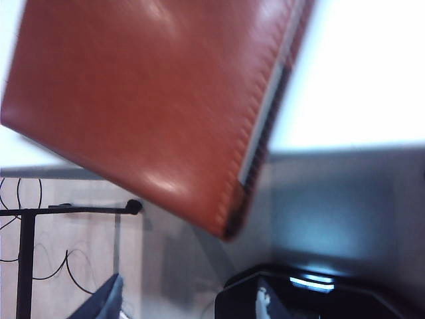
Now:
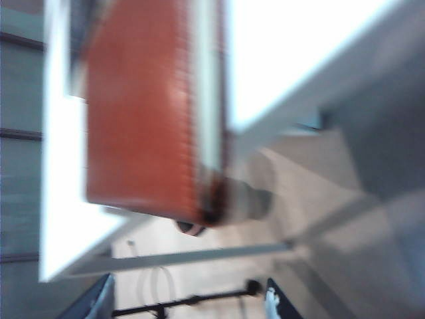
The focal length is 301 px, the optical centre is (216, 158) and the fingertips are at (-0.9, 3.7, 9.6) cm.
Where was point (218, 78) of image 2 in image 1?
[274, 93]
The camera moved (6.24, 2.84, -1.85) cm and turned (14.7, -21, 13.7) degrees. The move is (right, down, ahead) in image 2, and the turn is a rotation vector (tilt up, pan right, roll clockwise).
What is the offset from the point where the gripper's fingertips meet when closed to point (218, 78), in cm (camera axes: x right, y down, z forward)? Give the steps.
Same point in image 1: (274, 93)
Lens distortion: small
With the camera's turn undone = (274, 93) rotated by (-14.7, 21, -13.7) degrees = (388, 140)
Disparity in x = 388 − 218 = 170 px
Pixels from centre = 388 − 216 = 172 px
Depth = (focal length × move right − pixels from centre × move ahead) / disparity = (301 × 6.24 − 172 × (-1.85)) / 170 = (1878.24 − (-318.2)) / 170 = 2196.44 / 170 = 12.9 cm
Right of the camera = (x − centre x) × depth / focal length = (218 − 216) × 12.9 / 301 = 0.1 cm
Down from the camera = (y − centre y) × depth / focal length = (78 − 158) × 12.9 / 301 = -3.4 cm
Offset = (right, down, depth) − fingertips = (0.1, -3.4, 12.9) − (-0.9, 3.7, 9.6) = (1.0, -7.1, 3.3) cm
Is that point where the fingertips would close? no
